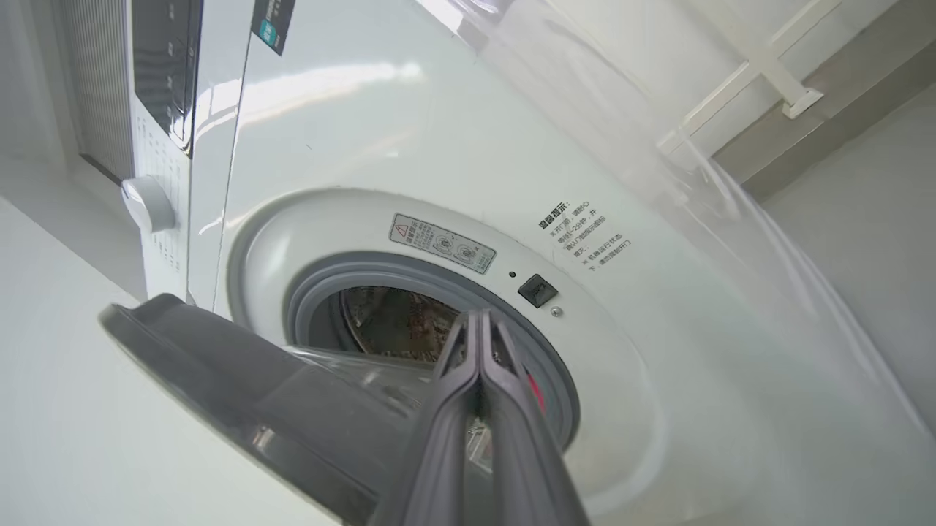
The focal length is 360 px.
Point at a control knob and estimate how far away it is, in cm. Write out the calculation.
Pixel: (149, 204)
Opposite edges: (135, 177), (162, 231)
Size in the image = sqrt((162 - 135)**2 + (231 - 177)**2) = 60 px
Physical size ~ 5.2 cm
Distance from the camera = focal length * physical size / size in the image = 360 * 5.2 / 60 = 31.2 cm
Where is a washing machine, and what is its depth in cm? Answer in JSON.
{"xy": [410, 131], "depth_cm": 20.3}
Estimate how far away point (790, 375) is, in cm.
20.8
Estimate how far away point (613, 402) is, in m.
0.297
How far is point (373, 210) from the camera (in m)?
0.265
